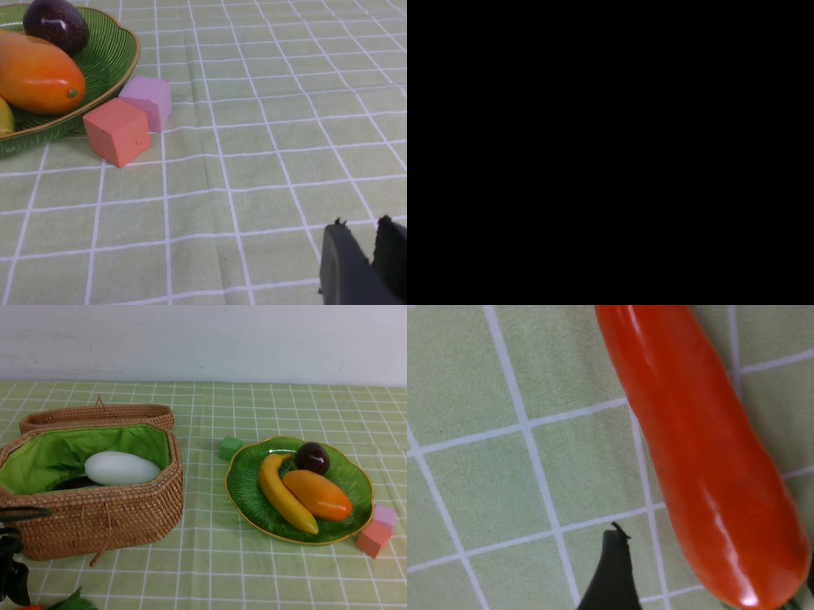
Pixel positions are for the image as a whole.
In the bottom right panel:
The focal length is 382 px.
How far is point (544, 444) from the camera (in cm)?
14.1
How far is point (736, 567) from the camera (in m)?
0.13
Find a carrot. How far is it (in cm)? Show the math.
Location: (695, 444)
Edge pixels: (655, 468), (754, 431)
Size in the image = sqrt((754 - 655)^2 + (468 - 431)^2) = 106 px
True size ≈ 3.4 cm
Distance = focal length * true size / size in the image = 382 * 3.4 / 106 = 12.3 cm
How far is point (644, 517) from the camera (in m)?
0.16
